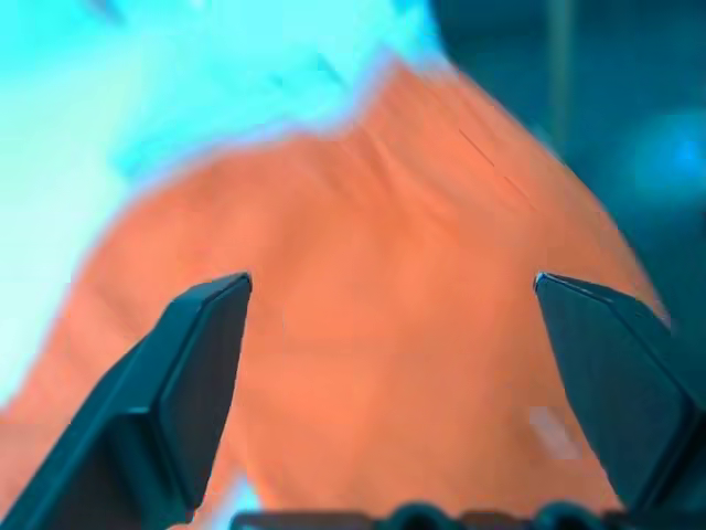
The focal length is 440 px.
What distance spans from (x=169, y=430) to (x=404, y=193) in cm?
29.9

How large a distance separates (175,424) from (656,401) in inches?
2.90

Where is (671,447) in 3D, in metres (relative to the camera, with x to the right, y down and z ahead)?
(0.047, 0.027, 0.063)

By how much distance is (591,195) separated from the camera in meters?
0.293

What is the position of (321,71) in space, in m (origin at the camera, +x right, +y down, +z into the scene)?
(-0.032, -0.207, 0.464)

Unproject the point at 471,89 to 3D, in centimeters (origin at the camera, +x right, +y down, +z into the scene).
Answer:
(10.3, -14.9, 37.1)

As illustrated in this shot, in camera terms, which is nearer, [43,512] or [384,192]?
[43,512]

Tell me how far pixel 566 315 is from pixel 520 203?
22.5cm

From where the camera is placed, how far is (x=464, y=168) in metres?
0.335

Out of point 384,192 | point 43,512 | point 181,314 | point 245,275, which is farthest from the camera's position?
point 384,192

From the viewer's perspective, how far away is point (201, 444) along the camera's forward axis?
0.075 meters

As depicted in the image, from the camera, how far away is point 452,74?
388 mm

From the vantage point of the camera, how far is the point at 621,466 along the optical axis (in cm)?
7.5

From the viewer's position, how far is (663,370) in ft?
0.214

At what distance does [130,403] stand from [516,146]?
1.067 ft

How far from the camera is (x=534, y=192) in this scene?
0.992 feet

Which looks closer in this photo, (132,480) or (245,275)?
(132,480)

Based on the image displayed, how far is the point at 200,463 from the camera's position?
2.92 inches

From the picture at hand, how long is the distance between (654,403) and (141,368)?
0.080 m

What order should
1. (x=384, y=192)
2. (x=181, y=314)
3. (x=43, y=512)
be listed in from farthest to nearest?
(x=384, y=192), (x=181, y=314), (x=43, y=512)

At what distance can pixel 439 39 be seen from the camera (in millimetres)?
423

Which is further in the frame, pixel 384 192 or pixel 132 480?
pixel 384 192

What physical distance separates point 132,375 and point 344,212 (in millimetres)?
297
